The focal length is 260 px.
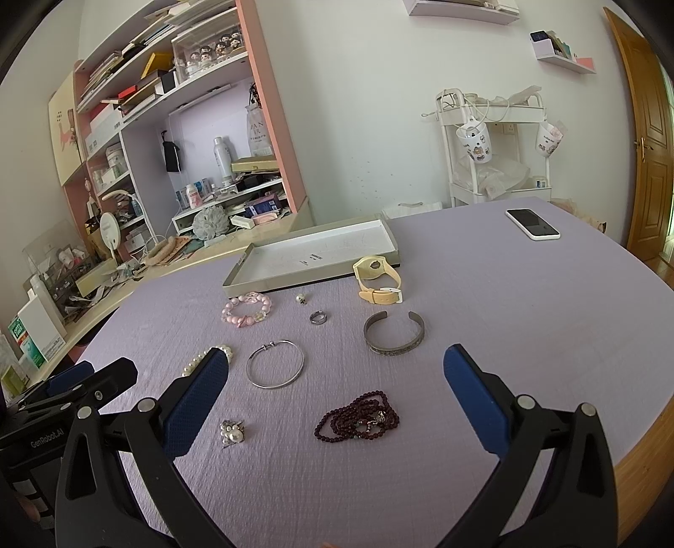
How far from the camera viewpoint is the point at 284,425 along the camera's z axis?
0.206 meters

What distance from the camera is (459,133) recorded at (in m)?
0.623

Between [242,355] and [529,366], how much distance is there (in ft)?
1.059

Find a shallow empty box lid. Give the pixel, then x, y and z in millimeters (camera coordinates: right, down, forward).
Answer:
(312,257), at (-45, -30, 485)

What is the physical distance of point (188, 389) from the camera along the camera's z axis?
0.235 ft

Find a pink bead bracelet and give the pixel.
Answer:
(247, 311)

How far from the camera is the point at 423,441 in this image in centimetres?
16.6

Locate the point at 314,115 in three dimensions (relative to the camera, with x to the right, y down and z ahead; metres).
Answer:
(-0.087, -0.611, 0.869)

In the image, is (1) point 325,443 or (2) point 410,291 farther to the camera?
(2) point 410,291

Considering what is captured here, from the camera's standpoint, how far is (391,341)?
26.8 cm

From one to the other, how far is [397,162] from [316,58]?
1.783 feet

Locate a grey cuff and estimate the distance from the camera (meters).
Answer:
[394,333], 0.278 meters

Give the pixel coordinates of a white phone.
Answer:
(532,224)

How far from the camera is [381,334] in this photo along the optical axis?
281 mm

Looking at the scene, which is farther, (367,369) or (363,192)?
(363,192)

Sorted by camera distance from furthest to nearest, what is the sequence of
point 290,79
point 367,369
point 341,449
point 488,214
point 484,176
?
point 290,79, point 484,176, point 488,214, point 367,369, point 341,449

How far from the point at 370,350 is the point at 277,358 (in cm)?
10.7

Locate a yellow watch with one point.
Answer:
[376, 281]

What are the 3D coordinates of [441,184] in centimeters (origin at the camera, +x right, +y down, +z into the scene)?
(44.3, -37.8, 99.0)

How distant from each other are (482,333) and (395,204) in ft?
2.919

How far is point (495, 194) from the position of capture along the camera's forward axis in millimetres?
663

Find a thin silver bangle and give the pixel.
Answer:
[275,363]

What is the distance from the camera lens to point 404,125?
2.868 feet
